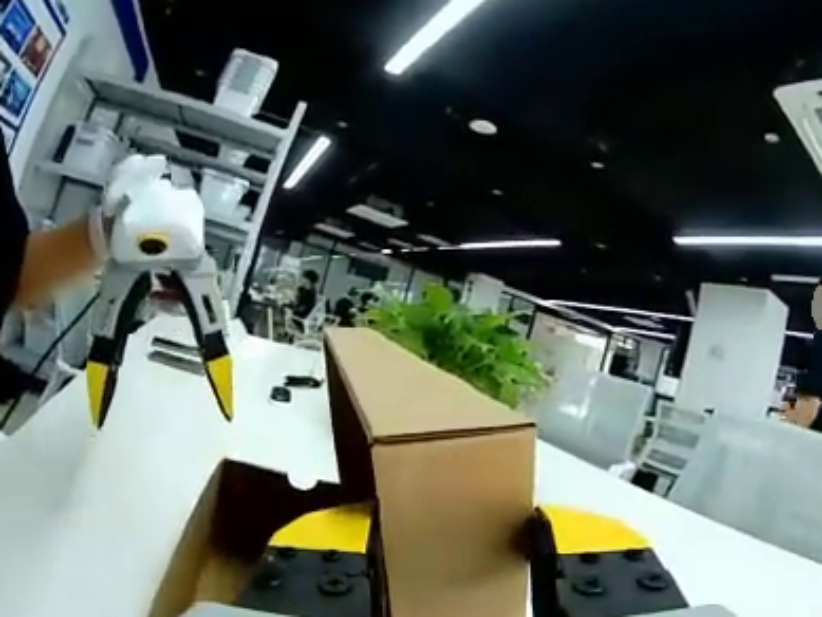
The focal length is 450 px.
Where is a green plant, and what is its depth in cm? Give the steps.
Location: (476, 347)
Edge pixels: (398, 300), (544, 381)
Apparent size = sqrt((544 - 398)**2 + (381 - 300)**2) = 167 px
Actual size ~ 31.3 cm
Depth = focal length * actual size / apparent size = 450 * 31.3 / 167 = 84.3 cm
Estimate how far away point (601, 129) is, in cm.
292.6
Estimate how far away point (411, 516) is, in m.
0.098
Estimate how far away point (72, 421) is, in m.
0.424
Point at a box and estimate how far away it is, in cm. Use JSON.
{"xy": [430, 449], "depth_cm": 9.8}
